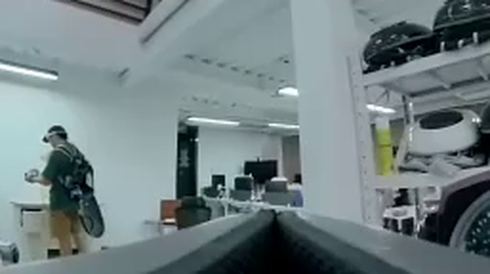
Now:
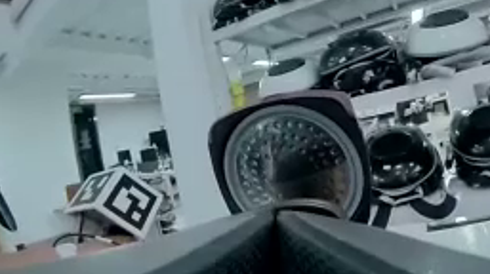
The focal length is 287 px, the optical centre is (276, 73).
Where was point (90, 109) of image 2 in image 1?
[194, 130]
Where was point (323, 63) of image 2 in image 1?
[487, 121]
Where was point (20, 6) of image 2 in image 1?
[149, 28]
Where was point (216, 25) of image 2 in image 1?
[367, 69]
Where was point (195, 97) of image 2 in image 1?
[340, 144]
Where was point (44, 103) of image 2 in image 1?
[156, 120]
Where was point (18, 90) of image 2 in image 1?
[133, 104]
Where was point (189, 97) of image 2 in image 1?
[334, 143]
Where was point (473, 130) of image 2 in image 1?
out of view
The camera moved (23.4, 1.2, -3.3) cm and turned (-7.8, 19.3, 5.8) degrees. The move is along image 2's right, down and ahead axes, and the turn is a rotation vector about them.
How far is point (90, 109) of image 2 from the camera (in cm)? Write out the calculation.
Same point in image 1: (194, 130)
Lens distortion: too large to triangulate
Depth ≈ 536.2 cm
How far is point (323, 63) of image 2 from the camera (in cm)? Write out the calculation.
Same point in image 1: (487, 121)
Lens distortion: too large to triangulate
Depth ≈ 115.4 cm
